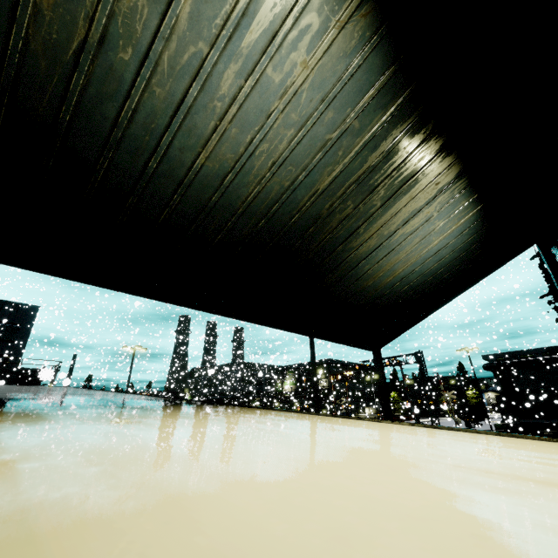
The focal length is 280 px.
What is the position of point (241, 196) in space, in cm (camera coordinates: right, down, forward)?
(-60, -130, 440)

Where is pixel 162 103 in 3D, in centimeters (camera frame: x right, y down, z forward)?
(-135, -204, 323)

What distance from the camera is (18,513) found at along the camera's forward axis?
55 centimetres

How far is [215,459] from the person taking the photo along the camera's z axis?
102 centimetres

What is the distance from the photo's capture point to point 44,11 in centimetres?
249

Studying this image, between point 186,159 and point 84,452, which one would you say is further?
point 186,159

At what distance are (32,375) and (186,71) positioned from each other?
1622 inches

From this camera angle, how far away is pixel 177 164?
377cm

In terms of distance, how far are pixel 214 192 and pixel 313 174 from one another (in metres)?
1.61

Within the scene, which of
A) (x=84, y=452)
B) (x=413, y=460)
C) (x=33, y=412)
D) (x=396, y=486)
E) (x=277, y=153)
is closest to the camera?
(x=396, y=486)

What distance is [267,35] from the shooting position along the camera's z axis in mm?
3076

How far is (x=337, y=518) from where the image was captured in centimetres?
59

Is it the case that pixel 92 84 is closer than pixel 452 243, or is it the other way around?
pixel 92 84

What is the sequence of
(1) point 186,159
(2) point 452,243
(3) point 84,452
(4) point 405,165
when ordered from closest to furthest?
(3) point 84,452 → (1) point 186,159 → (4) point 405,165 → (2) point 452,243

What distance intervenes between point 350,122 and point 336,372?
73.4 m

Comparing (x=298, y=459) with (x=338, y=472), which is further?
(x=298, y=459)

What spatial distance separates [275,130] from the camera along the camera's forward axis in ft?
12.6

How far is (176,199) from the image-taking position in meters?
4.11

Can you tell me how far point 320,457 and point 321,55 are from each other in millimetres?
4100

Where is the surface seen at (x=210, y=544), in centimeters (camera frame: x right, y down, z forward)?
(-12, 45, 47)

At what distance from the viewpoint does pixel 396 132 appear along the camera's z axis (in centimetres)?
441

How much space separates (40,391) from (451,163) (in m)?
9.63

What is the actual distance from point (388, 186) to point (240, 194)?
9.11 ft
